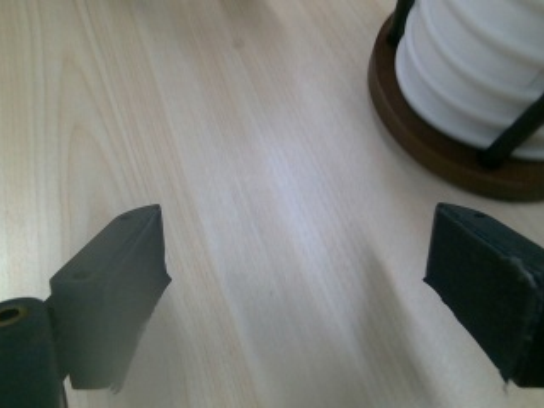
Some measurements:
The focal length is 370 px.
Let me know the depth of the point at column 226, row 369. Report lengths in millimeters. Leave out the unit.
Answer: 120
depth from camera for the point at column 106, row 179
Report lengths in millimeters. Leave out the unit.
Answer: 147
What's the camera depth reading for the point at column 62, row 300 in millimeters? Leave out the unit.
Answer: 59
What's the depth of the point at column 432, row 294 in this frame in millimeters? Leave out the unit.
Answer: 128
